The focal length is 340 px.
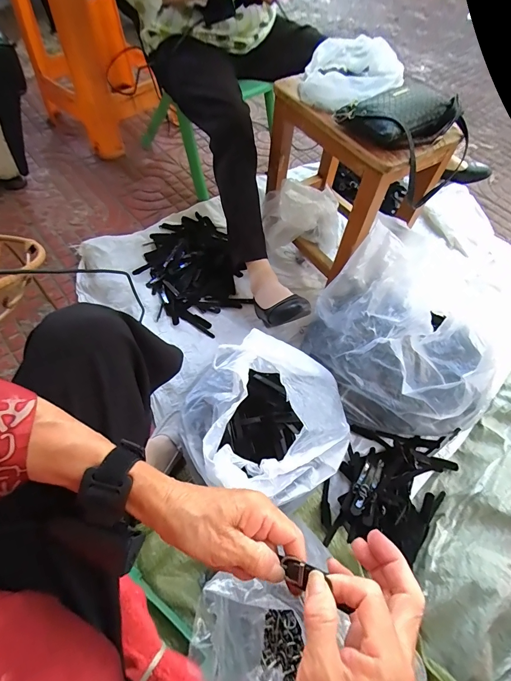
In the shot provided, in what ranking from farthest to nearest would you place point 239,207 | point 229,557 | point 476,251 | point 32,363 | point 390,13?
point 390,13, point 476,251, point 239,207, point 32,363, point 229,557

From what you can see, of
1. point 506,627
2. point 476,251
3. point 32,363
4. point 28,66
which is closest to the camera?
point 32,363

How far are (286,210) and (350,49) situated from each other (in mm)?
311

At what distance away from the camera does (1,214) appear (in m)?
0.994

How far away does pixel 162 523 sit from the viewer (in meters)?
0.249

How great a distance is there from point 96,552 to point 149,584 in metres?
0.382

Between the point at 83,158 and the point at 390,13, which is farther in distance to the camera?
the point at 390,13

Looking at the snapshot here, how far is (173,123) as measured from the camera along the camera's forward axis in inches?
46.06

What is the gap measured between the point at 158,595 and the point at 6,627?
0.387m

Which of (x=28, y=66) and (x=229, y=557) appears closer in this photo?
(x=229, y=557)

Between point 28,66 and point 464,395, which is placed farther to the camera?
point 28,66

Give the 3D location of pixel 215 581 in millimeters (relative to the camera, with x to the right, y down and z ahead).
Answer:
(-43, 256, 361)

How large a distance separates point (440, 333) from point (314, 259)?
1.164 ft

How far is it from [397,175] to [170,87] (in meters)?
0.579

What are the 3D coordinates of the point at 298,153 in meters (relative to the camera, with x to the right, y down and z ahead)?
(0.150, -0.648, 1.183)

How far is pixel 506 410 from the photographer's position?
2.410 ft

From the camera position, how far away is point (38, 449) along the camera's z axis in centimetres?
25.1

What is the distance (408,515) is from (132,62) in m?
1.401

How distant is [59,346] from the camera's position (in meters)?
0.324

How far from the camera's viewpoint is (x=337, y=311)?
0.712 meters

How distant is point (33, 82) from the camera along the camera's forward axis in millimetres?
1240

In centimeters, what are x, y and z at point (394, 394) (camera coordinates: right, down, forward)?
(25.9, 10.2, 63.5)

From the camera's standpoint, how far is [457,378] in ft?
1.893
